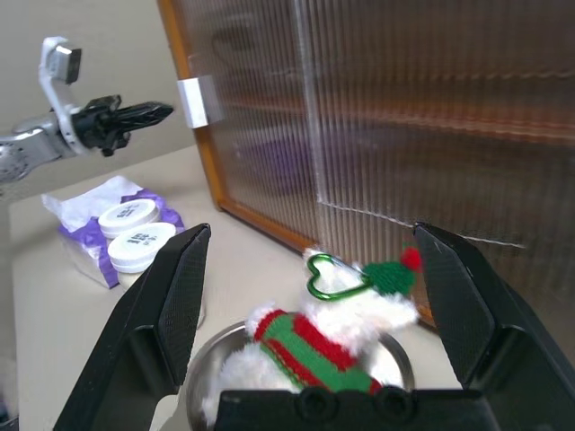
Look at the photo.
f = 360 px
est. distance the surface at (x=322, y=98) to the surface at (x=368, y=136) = 48 mm
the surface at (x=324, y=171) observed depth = 306 mm
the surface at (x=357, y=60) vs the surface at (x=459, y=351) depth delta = 159 mm
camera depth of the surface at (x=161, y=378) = 74 mm
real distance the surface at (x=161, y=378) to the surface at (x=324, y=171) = 251 mm
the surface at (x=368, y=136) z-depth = 257 mm
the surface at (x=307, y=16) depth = 253 mm
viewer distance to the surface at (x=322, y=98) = 273 mm
